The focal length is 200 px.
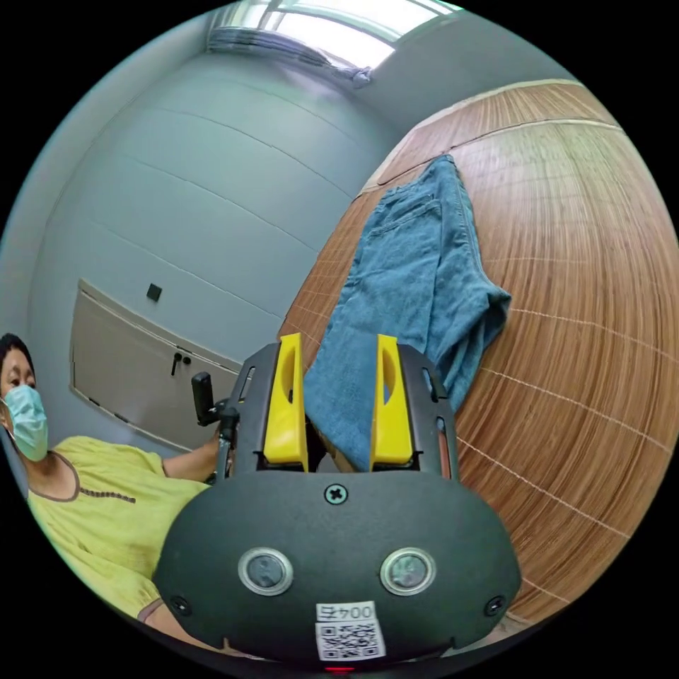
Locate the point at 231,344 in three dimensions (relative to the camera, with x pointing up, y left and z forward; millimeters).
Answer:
(8, 834, 1392)

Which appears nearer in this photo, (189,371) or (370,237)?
(370,237)

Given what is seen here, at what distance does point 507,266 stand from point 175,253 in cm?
162.3

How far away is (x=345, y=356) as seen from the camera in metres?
0.379

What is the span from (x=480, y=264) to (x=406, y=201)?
0.325 metres

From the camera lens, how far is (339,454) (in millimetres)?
297

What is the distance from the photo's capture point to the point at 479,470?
13.2 centimetres

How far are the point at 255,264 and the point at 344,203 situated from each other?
0.868m

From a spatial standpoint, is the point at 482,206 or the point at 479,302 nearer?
the point at 479,302

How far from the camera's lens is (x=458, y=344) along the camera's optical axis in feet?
0.600

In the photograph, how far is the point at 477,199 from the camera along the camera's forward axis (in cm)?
24.8

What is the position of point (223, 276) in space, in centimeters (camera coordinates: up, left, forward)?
(48.0, 80.7, 119.1)

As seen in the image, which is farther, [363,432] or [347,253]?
[347,253]

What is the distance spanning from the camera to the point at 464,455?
0.496 feet

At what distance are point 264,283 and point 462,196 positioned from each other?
134.4cm

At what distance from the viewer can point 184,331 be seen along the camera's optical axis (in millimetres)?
1184

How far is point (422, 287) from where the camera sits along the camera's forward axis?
0.908 ft

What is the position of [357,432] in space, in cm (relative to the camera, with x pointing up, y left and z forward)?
(-11.9, -2.5, 25.5)

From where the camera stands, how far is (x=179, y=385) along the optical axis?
1.263 metres

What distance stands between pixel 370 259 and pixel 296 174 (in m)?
1.326

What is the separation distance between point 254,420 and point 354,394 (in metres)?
0.253

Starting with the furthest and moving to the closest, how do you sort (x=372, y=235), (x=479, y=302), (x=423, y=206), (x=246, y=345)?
(x=246, y=345) > (x=372, y=235) > (x=423, y=206) > (x=479, y=302)

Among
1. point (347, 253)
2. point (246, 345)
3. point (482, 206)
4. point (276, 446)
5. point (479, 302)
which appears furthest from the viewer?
point (246, 345)
